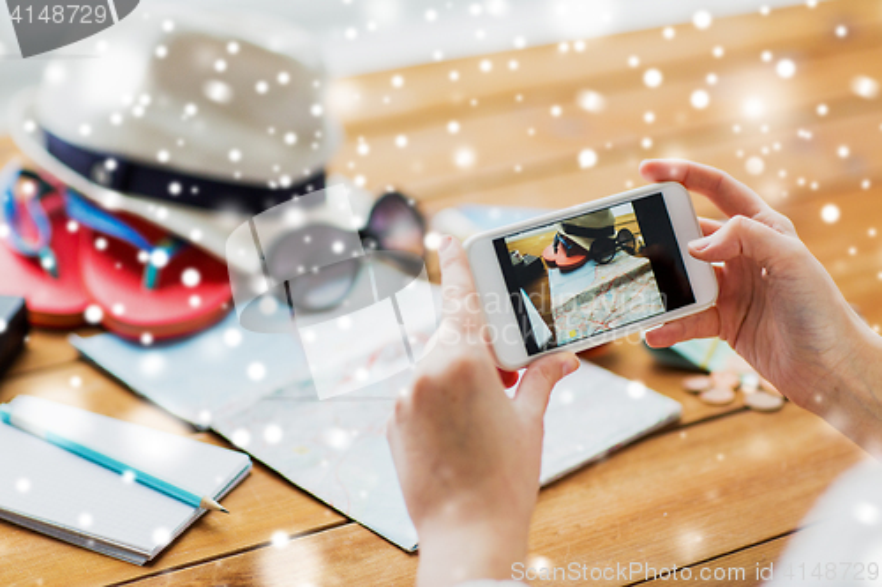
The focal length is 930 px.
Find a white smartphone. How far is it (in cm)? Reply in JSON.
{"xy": [590, 274], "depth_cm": 50.9}
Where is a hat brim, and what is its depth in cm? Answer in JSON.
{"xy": [122, 201], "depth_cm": 63.6}
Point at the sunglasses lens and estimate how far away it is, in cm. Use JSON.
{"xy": [313, 267], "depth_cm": 59.1}
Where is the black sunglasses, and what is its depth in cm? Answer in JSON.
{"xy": [341, 275], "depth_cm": 58.8}
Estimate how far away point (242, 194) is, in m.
0.653
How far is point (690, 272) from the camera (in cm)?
52.4
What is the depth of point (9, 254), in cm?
64.0
